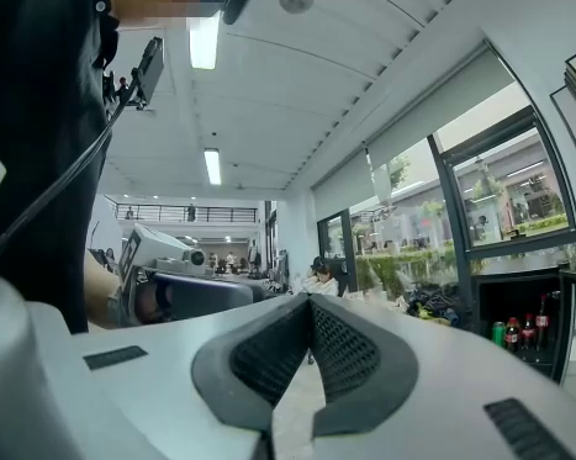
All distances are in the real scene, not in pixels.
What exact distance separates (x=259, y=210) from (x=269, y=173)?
1.039m

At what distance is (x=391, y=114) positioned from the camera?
161.6 centimetres

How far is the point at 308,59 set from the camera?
51.34 inches

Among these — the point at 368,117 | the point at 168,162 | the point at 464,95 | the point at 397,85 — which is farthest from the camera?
the point at 168,162

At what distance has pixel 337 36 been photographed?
3.432 feet

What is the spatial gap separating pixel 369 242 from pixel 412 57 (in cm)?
218.3

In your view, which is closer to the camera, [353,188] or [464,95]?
[464,95]

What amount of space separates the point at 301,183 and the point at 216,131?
78.75 inches

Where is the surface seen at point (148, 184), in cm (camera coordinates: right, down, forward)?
(-312.5, -91.7, 359.6)

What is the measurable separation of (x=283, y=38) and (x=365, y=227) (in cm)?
238.4

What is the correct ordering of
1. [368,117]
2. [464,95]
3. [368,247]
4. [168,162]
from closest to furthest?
1. [464,95]
2. [368,117]
3. [368,247]
4. [168,162]

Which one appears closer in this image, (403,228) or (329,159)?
(403,228)

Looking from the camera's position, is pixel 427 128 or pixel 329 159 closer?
pixel 427 128

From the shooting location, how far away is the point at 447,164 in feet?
4.040

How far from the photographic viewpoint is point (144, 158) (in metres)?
2.721

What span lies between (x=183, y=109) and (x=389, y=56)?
7.357 feet

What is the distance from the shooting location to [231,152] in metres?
2.862

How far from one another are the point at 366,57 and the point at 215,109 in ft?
5.857

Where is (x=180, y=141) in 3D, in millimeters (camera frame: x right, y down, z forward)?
(-1644, -1279, 2421)

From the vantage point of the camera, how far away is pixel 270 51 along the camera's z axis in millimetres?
1212

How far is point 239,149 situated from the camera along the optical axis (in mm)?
2810

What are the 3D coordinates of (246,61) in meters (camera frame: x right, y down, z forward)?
(-0.431, -1.540, 1.301)

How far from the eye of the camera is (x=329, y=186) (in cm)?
316.1
